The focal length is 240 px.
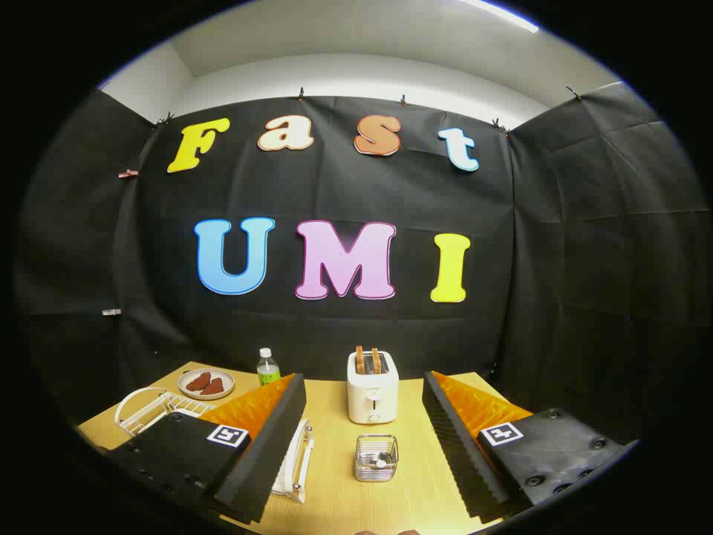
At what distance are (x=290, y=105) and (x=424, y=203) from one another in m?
0.81

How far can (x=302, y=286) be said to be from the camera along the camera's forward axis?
31.76 inches

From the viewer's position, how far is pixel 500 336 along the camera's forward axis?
95.1cm

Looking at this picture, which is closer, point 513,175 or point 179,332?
point 179,332

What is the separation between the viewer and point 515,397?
0.80 meters

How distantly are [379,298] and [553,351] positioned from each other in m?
0.80

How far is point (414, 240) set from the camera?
0.89 meters

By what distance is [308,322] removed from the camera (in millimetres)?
805

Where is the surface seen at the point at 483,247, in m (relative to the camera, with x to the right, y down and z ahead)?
(0.541, -0.105, 0.937)

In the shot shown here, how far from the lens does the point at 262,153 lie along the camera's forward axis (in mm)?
824

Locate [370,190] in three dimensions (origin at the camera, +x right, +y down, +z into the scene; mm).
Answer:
(49, -332, 872)

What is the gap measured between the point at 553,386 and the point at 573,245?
0.69 meters

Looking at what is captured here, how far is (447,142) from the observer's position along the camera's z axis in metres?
0.94

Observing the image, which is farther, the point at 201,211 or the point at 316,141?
the point at 316,141

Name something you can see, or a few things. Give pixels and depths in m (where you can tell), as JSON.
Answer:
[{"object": "white wire dish rack", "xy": [146, 409]}, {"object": "white toaster", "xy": [372, 388], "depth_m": 0.479}, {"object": "small water bottle", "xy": [267, 366]}, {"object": "small wire basket", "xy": [376, 457]}, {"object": "wooden table", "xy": [332, 504]}]

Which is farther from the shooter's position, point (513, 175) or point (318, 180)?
point (513, 175)

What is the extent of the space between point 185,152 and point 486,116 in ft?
5.33

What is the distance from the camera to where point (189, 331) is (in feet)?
2.48
